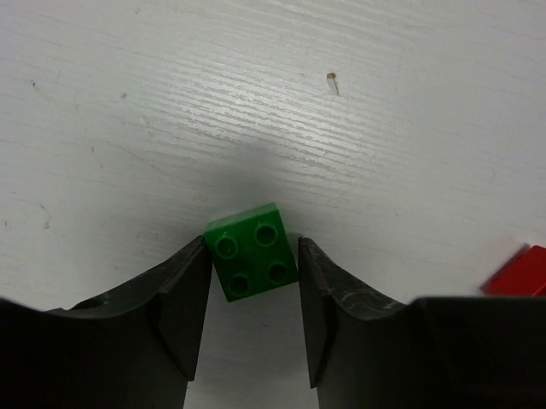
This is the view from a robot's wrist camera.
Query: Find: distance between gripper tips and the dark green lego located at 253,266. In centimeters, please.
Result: 1.7
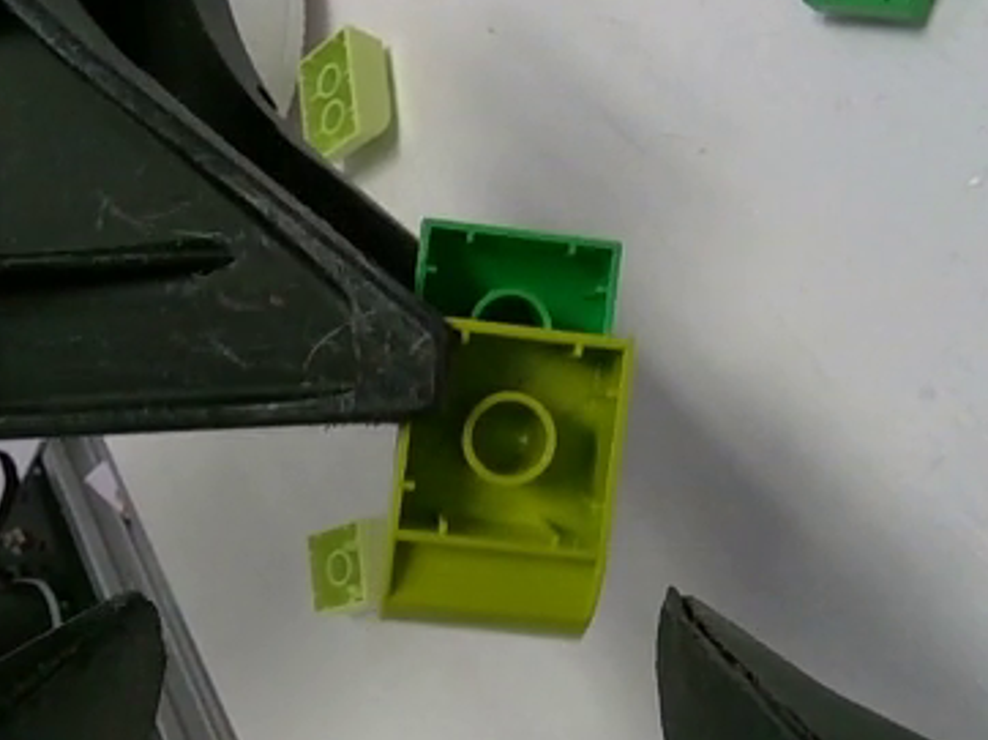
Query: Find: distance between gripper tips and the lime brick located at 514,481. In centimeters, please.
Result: 2.4
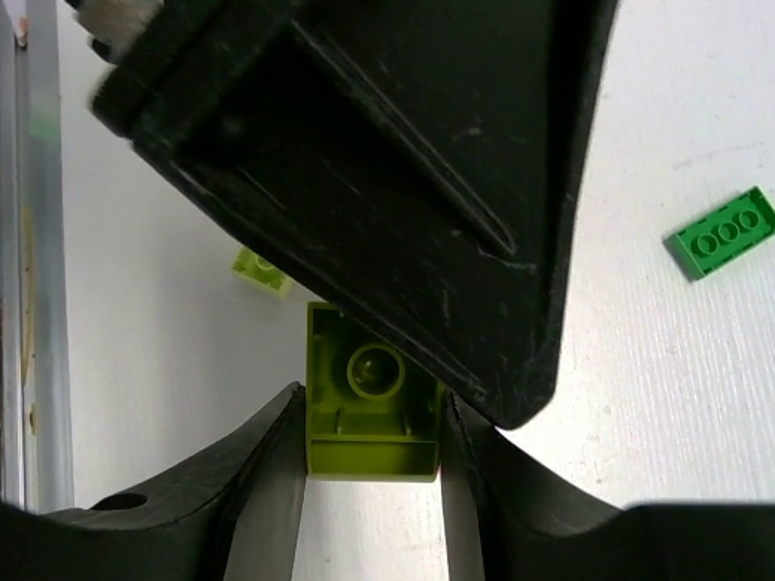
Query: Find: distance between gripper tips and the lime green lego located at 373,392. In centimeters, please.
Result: 1.6
